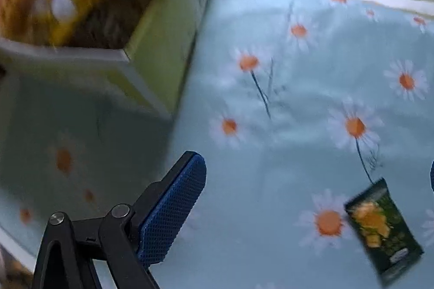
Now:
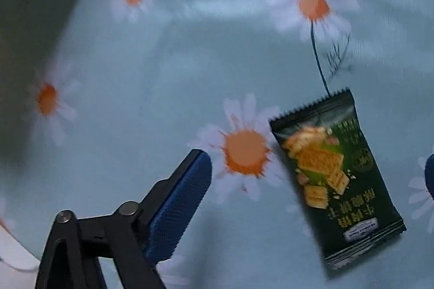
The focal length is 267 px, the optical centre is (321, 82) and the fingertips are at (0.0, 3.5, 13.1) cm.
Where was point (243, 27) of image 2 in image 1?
[314, 147]
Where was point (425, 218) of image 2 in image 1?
out of view
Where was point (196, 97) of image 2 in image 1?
[294, 195]
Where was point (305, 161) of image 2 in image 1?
[365, 223]
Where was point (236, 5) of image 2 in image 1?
[307, 132]
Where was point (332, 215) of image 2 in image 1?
[382, 249]
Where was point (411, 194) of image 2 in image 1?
[424, 231]
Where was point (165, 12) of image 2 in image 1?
[259, 140]
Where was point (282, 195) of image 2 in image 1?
[353, 243]
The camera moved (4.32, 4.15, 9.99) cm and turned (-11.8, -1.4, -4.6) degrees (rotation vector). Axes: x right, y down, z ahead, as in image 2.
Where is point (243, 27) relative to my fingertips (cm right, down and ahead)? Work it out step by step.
Same point in image 1: (314, 147)
Lens distortion: small
Without the rotation = (314, 147) rotated by (11.8, 1.4, 4.6) degrees = (318, 90)
Disparity in x = 318 - 243 = 75 px
Pixels from centre = 318 - 321 = -3 px
Depth = (focal length * move right - pixels from centre * move ahead) / disparity = (267 * 4.32 - (-3) * 9.99) / 75 = (1153.44 - (-29.97)) / 75 = 1183.41 / 75 = 15.8 cm
Right of the camera ≈ -4.8 cm
Down from the camera ≈ -3.4 cm
From the fingertips = (right, down, depth) - fingertips = (-4.8, -3.4, 15.8) - (0.0, 3.5, 13.1) = (-4.8, -6.9, 2.7) cm
Would closing now pinch that exact spot? no
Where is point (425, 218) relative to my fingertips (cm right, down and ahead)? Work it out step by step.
Same point in image 1: out of view, so can't triangulate
Estimated depth ≈ 13.9 cm
Right of the camera ≈ 6.4 cm
Down from the camera ≈ 8.3 cm
From the fingertips = (right, down, depth) - fingertips = (6.4, 8.3, 13.9) - (0.0, 3.5, 13.1) = (6.4, 4.8, 0.8) cm
Would closing now pinch that exact spot? no
